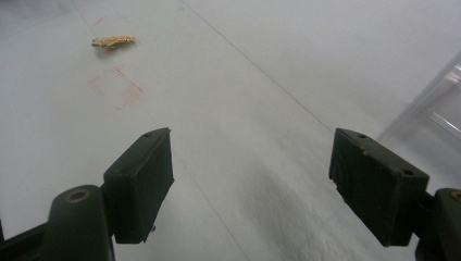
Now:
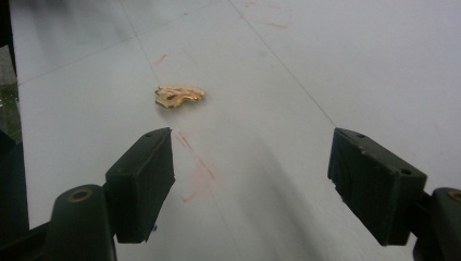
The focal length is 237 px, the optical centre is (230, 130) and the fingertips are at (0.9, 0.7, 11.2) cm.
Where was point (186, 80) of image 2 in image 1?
[119, 33]
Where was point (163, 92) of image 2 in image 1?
[99, 40]
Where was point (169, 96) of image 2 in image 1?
[103, 40]
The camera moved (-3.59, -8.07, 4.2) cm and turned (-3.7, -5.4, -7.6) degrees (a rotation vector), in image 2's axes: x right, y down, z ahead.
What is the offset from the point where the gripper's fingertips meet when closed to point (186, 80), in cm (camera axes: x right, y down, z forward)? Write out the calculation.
Match in image 1: (119, 33)
Lens distortion: small
Without the rotation = (119, 33) rotated by (3.7, 5.4, 7.6) degrees = (157, 6)
Parallax in y = 6 - 80 = -74 px
Pixels from centre = 6 - 130 = -124 px
Depth = (focal length * move down - pixels from centre * move ahead) / parallax = (237 * (-8.07) - (-124) * 4.2) / (-74) = (-1912.59 - (-520.8)) / (-74) = -1391.79 / (-74) = 18.8 cm
Right of the camera = (x - centre x) * depth / focal length = (186 - 230) * 18.8 / 237 = -3.5 cm
Down from the camera = (y - centre y) * depth / focal length = (80 - 130) * 18.8 / 237 = -4.0 cm
Offset = (right, down, depth) - fingertips = (-3.5, -4.0, 18.8) - (0.9, 0.7, 11.2) = (-4.4, -4.7, 7.6) cm
Between the fingers? no
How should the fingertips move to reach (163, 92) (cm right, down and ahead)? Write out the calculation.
Match in image 1: (99, 40)
Lens distortion: small
Without the rotation = (99, 40) rotated by (3.7, 5.4, 7.6) degrees = (137, 11)
Parallax in y = 11 - 92 = -81 px
Pixels from centre = 11 - 130 = -119 px
Depth = (focal length * move down - pixels from centre * move ahead) / parallax = (237 * (-8.07) - (-119) * 4.2) / (-81) = (-1912.59 - (-499.8)) / (-81) = -1412.79 / (-81) = 17.4 cm
Right of the camera = (x - centre x) * depth / focal length = (163 - 230) * 17.4 / 237 = -4.9 cm
Down from the camera = (y - centre y) * depth / focal length = (92 - 130) * 17.4 / 237 = -2.8 cm
Offset = (right, down, depth) - fingertips = (-4.9, -2.8, 17.4) - (0.9, 0.7, 11.2) = (-5.8, -3.5, 6.2) cm
Between the fingers? no
